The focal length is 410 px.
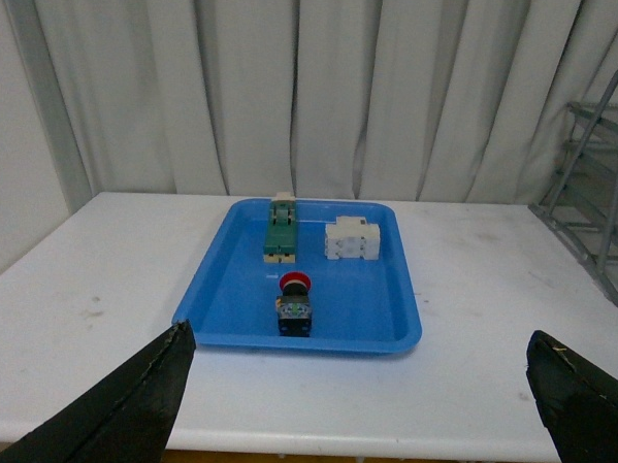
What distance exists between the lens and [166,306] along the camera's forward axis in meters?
0.504

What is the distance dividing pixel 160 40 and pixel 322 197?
1.181 feet

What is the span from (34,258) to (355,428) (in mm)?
514

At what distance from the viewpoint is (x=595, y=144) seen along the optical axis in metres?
0.617

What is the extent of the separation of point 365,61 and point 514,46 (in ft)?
0.739

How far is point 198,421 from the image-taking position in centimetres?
36.7

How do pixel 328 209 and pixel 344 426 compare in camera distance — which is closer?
pixel 344 426

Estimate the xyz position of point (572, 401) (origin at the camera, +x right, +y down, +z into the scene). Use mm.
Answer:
(54, 35, 82)

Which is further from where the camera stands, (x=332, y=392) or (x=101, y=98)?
(x=101, y=98)

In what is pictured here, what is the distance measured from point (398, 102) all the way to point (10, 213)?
0.600m

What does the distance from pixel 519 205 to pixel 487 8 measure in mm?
353

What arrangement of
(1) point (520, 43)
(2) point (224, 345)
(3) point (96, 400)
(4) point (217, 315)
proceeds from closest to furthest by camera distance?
(3) point (96, 400) < (2) point (224, 345) < (4) point (217, 315) < (1) point (520, 43)

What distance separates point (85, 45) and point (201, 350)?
1.646ft

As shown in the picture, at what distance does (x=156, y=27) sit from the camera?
1.992 ft

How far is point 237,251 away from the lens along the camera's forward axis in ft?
2.014

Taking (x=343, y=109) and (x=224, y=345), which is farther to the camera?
(x=343, y=109)

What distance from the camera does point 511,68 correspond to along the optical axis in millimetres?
619

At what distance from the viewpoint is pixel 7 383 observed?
40.2cm

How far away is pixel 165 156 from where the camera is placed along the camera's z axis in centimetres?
72.8

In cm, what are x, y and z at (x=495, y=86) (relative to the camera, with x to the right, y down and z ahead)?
(29.6, -23.1, 64.8)

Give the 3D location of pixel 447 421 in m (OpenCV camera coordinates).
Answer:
(0.126, 0.173, 0.368)

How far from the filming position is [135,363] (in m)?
0.081

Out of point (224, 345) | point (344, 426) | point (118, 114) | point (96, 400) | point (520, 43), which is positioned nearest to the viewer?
point (96, 400)
